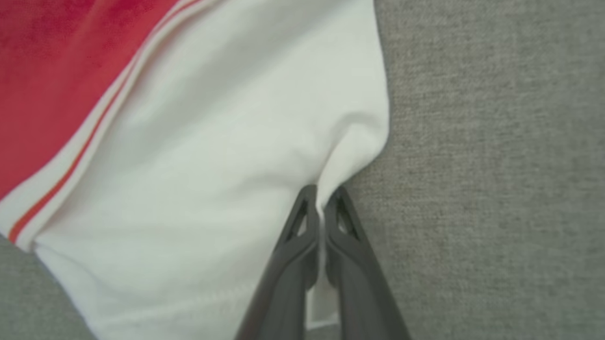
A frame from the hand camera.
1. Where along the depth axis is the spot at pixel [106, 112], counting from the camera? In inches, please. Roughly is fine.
Approx. 4 in
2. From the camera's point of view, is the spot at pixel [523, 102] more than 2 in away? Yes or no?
Yes
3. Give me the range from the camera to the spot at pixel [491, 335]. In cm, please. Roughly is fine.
Approx. 8 cm
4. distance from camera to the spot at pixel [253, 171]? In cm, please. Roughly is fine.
Approx. 9 cm
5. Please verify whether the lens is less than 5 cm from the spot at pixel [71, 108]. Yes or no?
No
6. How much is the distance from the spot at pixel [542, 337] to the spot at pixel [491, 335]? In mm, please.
Approx. 12 mm
